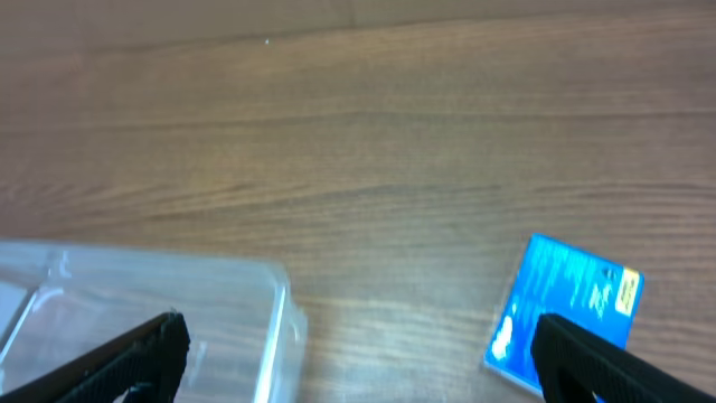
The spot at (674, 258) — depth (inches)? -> The depth is 11.9 in.
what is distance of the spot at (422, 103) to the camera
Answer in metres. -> 0.424 m or so.
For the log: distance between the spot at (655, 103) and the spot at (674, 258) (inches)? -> That's roughly 6.9 in.
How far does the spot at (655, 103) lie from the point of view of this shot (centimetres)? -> The spot at (655, 103) sits about 37.8 cm away.
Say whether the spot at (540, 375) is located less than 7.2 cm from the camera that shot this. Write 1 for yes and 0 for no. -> 0
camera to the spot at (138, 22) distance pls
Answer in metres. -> I'd say 0.534 m.
